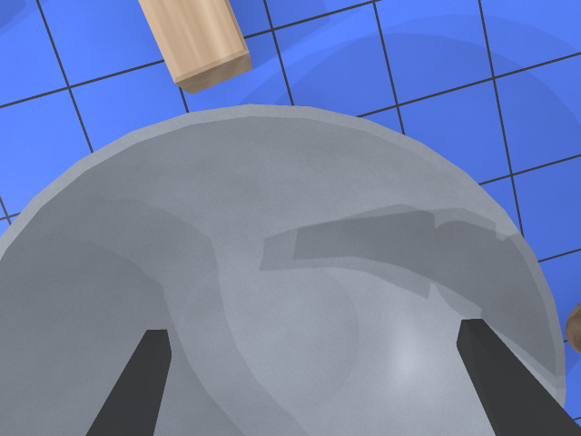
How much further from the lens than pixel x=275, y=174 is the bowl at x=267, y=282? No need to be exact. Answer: 3 cm.
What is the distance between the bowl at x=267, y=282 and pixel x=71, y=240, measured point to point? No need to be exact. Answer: 7 cm.
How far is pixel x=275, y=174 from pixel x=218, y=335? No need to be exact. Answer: 7 cm.
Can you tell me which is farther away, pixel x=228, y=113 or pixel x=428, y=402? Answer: Pixel x=428, y=402.
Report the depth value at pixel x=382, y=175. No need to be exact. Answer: 13 cm.
